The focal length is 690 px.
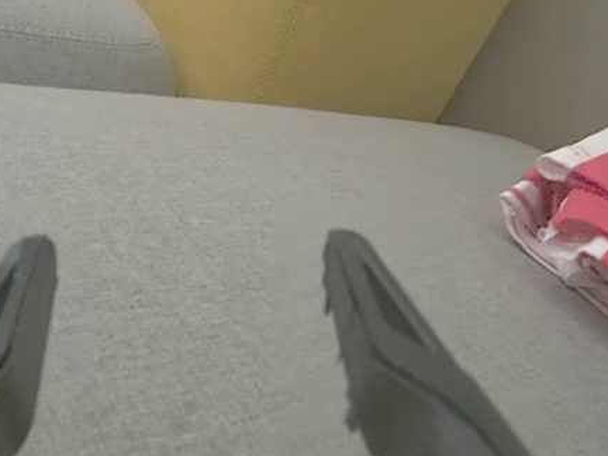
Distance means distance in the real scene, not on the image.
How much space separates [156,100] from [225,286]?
0.571 ft

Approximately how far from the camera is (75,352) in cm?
17.8

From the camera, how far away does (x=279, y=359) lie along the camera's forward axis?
214 millimetres

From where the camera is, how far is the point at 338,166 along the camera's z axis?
372mm

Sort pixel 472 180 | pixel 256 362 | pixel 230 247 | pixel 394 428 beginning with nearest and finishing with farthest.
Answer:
pixel 394 428, pixel 256 362, pixel 230 247, pixel 472 180

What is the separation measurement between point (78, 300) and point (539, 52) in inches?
26.44

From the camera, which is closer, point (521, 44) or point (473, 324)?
point (473, 324)

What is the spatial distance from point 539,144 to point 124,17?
0.454 meters

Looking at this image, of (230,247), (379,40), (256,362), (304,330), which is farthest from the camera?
(379,40)

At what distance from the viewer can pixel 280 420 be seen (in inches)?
7.63

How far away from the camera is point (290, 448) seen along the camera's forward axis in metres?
0.187

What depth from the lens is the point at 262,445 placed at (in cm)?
18.3

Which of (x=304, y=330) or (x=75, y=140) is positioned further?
(x=75, y=140)

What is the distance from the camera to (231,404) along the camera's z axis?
0.621 feet

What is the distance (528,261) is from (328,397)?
18.7cm

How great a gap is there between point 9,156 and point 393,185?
0.204 meters

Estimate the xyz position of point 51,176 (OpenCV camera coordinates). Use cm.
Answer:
(-9.4, -1.9, 24.6)

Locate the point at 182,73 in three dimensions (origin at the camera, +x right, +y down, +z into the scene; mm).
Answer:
(-117, -149, 649)

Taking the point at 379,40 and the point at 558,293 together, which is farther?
the point at 379,40

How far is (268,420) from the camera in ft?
0.627

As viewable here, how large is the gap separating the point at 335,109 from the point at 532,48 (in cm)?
24.0

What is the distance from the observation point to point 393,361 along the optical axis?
3.22 inches

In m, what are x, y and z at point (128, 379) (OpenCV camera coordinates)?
(-0.047, 0.040, 0.180)
